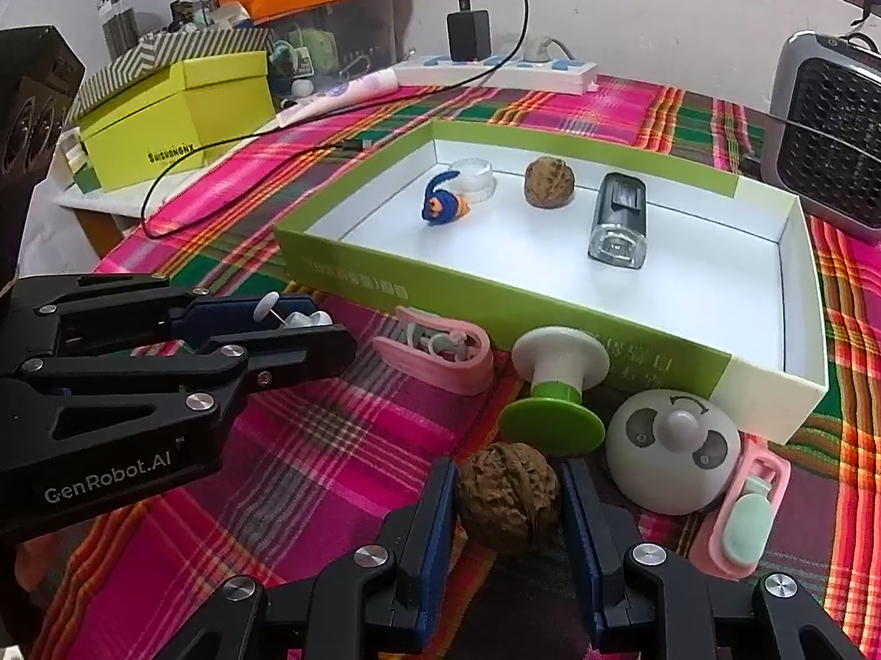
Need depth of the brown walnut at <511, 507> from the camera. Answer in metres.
0.104 m

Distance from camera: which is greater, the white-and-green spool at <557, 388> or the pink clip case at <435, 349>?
the pink clip case

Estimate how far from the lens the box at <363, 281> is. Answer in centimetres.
18.0 cm

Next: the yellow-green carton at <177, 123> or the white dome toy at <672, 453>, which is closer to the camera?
the white dome toy

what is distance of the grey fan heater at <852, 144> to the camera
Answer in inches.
7.5 in

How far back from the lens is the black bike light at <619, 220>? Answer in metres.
0.199 m

